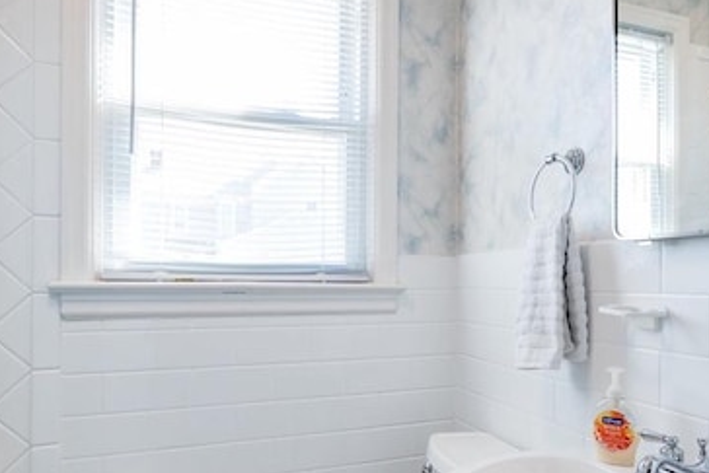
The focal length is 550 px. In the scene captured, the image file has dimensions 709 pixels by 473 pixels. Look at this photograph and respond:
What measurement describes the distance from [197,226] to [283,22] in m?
0.65

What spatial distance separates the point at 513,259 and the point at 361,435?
70 centimetres

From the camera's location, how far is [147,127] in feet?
5.14

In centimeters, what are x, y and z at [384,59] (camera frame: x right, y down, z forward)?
(10, -53, 172)

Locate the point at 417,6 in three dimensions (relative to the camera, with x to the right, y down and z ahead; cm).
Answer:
(21, -72, 178)

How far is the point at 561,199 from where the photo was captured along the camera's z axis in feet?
4.17

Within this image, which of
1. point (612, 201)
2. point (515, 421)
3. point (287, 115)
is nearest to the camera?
point (612, 201)

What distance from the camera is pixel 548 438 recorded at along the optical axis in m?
1.26

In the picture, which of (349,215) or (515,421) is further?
(349,215)

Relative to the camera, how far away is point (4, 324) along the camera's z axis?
1400 millimetres

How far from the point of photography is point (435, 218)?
68.6 inches

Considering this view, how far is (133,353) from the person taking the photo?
4.85 feet

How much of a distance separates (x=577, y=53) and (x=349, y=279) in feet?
2.86

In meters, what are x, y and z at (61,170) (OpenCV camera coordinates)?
(-0.70, -0.15, 1.46)

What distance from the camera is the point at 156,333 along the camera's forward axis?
1.49m

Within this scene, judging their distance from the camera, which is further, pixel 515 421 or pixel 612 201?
pixel 515 421

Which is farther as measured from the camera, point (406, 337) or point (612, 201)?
point (406, 337)

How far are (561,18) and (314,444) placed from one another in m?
1.31

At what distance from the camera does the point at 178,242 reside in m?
1.56

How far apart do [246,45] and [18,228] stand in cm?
75

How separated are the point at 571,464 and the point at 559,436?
10.8 inches

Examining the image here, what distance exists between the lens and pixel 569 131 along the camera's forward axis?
126 centimetres

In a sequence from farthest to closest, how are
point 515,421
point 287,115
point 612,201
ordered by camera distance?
point 287,115, point 515,421, point 612,201
